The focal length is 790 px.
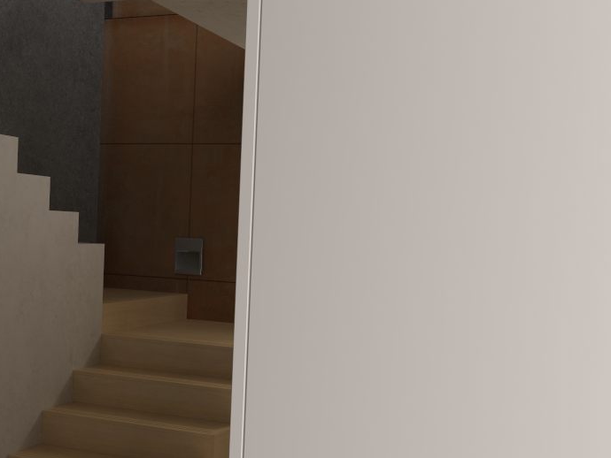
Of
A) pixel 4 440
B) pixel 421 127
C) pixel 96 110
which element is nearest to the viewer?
pixel 421 127

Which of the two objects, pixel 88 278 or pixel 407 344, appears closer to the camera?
pixel 407 344

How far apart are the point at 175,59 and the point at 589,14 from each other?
508 centimetres

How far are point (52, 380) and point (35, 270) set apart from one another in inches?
24.8

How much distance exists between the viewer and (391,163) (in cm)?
97

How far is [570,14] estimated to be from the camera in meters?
0.89

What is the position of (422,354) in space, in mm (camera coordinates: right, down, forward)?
(142, 152, 947)

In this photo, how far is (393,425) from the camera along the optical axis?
959 millimetres

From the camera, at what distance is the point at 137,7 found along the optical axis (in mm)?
5951

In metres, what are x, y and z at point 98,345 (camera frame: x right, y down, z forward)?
(-1.23, 0.69, 4.69)

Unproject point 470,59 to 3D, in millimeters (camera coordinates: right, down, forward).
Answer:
(196, -201, 933)

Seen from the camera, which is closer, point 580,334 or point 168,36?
point 580,334

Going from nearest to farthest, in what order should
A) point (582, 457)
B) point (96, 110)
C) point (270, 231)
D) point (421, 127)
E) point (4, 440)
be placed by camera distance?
point (582, 457) → point (421, 127) → point (270, 231) → point (4, 440) → point (96, 110)

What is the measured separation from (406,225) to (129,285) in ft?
16.7

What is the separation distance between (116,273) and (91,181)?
0.71 meters

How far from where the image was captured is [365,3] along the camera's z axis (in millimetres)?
982

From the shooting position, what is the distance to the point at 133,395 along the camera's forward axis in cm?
433

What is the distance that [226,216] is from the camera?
553cm

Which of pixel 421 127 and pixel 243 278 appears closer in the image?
pixel 421 127

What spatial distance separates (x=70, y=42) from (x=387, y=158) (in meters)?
5.09

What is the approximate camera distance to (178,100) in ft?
18.7

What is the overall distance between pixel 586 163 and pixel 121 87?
5353 millimetres

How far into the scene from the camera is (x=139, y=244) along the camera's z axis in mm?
5794
